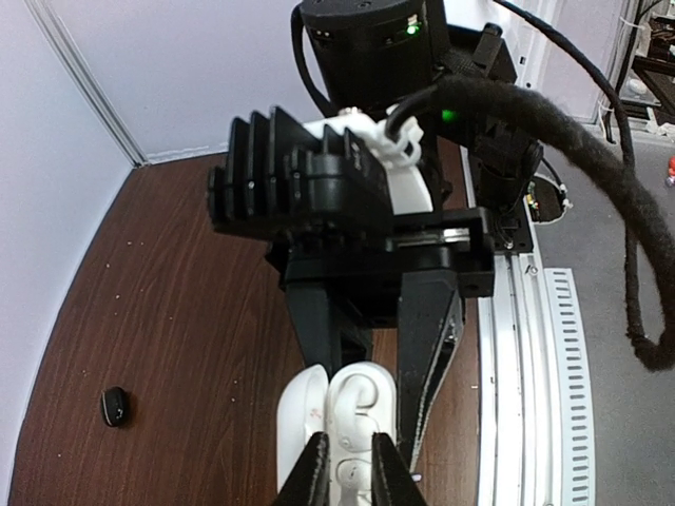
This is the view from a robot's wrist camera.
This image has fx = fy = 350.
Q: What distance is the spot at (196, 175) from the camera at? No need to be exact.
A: 0.63 metres.
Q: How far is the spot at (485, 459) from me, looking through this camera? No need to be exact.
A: 0.30 metres.
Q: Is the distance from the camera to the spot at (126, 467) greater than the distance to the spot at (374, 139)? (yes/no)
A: Yes.
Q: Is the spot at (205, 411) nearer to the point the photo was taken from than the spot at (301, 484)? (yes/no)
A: No.
